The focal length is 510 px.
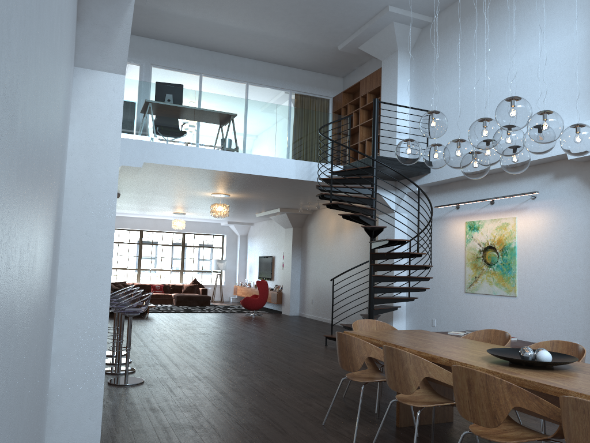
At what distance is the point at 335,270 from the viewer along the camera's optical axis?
511 inches

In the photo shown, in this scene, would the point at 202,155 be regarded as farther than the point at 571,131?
Yes

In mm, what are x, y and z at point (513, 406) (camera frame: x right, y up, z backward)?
(1172, -992, -2746)

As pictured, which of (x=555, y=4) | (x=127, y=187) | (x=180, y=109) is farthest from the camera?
(x=127, y=187)

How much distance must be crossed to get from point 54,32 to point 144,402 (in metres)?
4.50

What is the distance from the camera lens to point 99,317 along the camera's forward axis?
308 centimetres

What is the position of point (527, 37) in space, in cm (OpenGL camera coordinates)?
(355, 281, -780)

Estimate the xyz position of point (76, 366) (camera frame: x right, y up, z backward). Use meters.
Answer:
(-1.29, -0.86, -3.01)

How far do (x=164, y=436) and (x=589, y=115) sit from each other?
253 inches

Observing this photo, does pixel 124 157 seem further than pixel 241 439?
Yes

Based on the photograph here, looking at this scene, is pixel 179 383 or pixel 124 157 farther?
pixel 124 157

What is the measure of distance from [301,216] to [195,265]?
6.58 meters

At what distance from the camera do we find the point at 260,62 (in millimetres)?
12419

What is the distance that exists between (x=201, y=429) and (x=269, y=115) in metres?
6.26

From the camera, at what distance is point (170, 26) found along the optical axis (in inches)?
425

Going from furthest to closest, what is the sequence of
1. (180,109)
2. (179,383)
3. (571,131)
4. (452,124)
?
(452,124)
(180,109)
(179,383)
(571,131)

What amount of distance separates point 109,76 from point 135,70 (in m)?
11.0

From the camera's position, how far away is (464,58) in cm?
907

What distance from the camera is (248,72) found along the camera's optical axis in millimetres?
12271

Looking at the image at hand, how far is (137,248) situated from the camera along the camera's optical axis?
1880 centimetres

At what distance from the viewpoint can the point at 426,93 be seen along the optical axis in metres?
10.0

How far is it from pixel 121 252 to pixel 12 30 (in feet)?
62.4

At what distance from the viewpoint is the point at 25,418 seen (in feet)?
3.98
